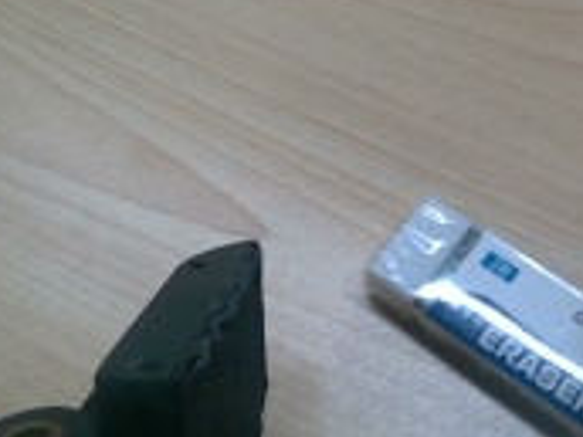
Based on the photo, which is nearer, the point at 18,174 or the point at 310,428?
the point at 310,428

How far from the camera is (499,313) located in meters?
0.108

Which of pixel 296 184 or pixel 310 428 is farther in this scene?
pixel 296 184

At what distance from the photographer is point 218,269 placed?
0.298ft

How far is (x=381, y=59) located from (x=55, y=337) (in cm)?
7.9

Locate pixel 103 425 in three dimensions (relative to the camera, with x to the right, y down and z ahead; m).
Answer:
(-0.017, 0.019, 0.070)

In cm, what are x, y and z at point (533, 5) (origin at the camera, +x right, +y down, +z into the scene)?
(5.0, -4.4, 14.7)

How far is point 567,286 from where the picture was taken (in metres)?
0.108

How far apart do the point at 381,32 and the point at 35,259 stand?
79 mm

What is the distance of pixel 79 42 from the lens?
0.161 meters

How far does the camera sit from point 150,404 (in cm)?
6.8

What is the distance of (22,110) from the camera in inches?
6.10

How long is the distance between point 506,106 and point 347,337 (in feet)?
0.177

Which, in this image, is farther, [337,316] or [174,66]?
[174,66]

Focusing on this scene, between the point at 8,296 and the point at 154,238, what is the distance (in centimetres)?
2.7

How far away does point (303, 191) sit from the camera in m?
0.136

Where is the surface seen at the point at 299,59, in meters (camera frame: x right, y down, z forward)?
(0.002, -0.032, 0.150)

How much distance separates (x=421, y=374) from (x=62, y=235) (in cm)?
7.0

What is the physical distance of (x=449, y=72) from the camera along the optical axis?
14.3 cm

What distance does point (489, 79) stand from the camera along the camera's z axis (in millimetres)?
141
